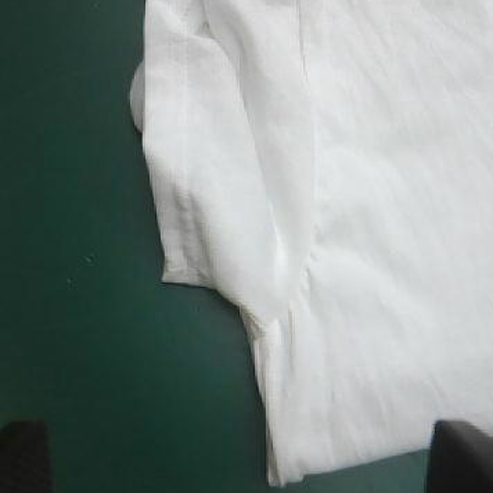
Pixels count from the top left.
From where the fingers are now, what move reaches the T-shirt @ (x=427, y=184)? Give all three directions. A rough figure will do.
4 inches to the right, 0 inches up, 9 inches forward
